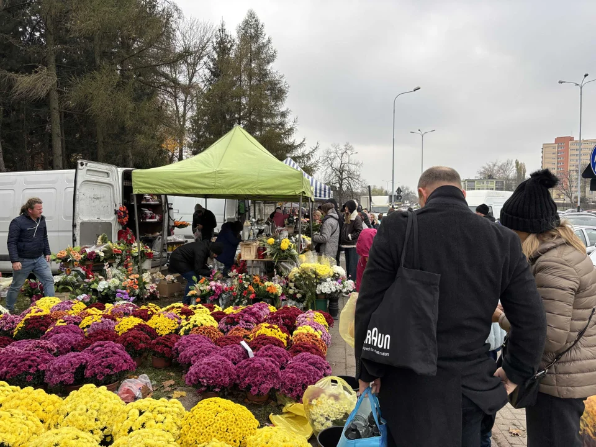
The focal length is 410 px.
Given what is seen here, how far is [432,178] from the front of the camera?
1.80 m

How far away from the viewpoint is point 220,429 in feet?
7.77

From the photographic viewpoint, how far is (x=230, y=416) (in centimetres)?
244

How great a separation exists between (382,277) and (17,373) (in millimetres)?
3232

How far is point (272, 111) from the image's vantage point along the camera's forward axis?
22953 millimetres

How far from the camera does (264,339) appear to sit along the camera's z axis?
3832mm

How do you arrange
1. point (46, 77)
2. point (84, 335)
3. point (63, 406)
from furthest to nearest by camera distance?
1. point (46, 77)
2. point (84, 335)
3. point (63, 406)

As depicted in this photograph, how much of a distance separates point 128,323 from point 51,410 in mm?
1815

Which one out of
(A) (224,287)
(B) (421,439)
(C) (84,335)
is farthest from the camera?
(A) (224,287)

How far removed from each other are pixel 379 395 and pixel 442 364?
328 mm

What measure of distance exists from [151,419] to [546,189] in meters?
2.52

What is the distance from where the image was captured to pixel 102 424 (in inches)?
98.0

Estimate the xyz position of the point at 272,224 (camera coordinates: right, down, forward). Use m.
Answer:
(-0.57, 0.02, 9.26)

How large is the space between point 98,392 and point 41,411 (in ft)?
1.07

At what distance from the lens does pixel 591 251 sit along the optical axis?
24.1 feet

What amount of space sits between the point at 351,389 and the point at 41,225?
18.2 ft

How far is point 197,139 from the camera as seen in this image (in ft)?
68.2

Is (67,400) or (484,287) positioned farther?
(67,400)

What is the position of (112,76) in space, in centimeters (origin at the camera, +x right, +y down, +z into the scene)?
(-587, -467, 1302)

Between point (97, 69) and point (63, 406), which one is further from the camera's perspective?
point (97, 69)

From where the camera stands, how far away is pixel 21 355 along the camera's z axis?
3418mm

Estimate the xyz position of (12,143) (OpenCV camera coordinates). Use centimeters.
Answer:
(-1083, -305, 1560)

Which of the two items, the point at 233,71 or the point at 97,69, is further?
the point at 233,71
